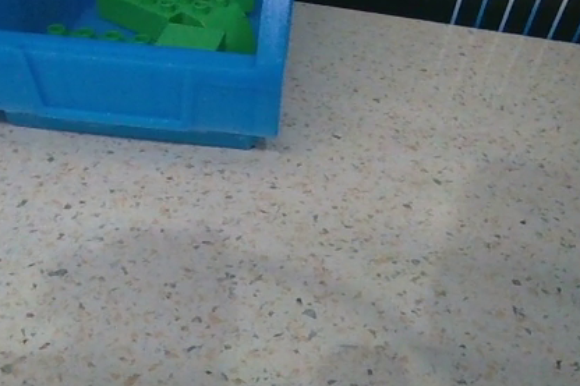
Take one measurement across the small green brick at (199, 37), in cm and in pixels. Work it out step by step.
Actual span: about 3.3 cm
Endpoints: (161, 34), (224, 40)
Span in pixels = sqrt((224 - 161)^2 + (40 - 34)^2) = 63 px
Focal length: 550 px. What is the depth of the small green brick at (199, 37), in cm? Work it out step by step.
Depth = focal length * actual span / span in pixels = 550 * 3.3 / 63 = 28.8 cm
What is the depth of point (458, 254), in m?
0.239
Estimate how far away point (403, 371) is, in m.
0.197
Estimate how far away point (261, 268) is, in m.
0.226
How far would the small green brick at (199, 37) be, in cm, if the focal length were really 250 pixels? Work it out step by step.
Depth = focal length * actual span / span in pixels = 250 * 3.3 / 63 = 13.1 cm
